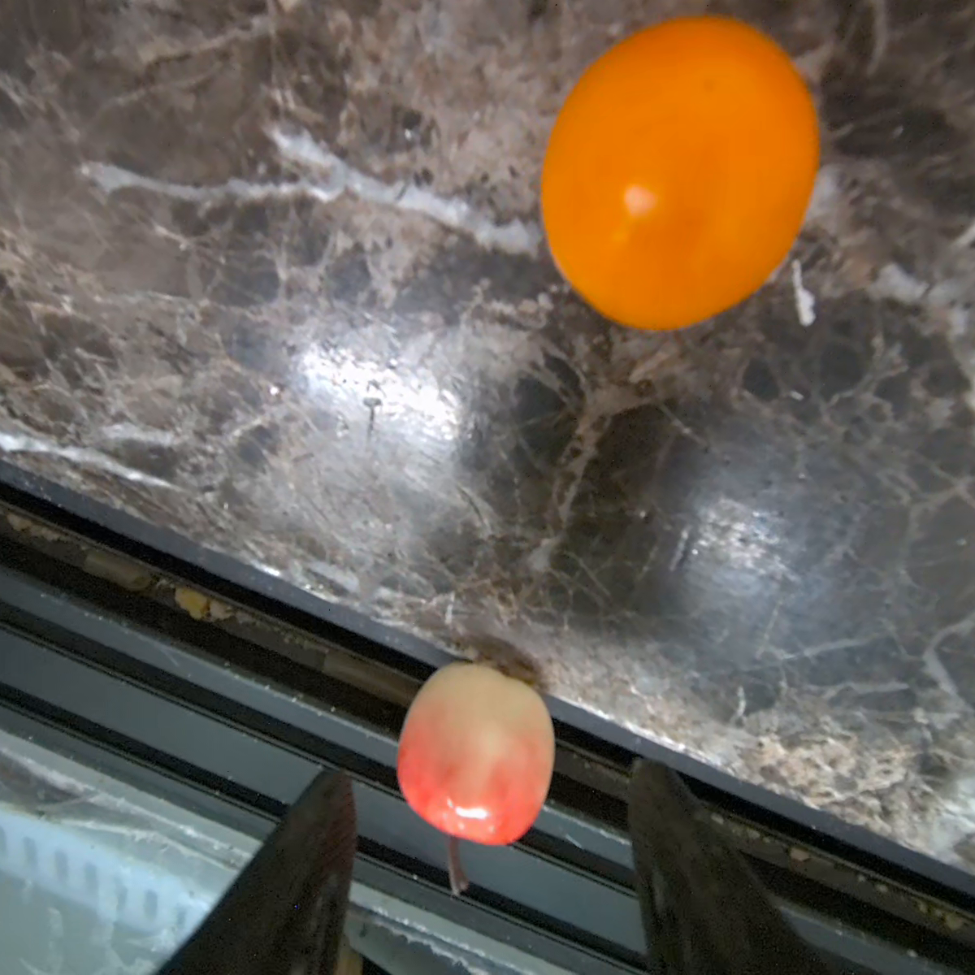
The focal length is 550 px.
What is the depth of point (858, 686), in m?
0.114
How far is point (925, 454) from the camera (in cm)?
9.4
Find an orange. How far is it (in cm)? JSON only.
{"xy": [682, 157], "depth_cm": 5.8}
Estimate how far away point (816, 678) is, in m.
0.115
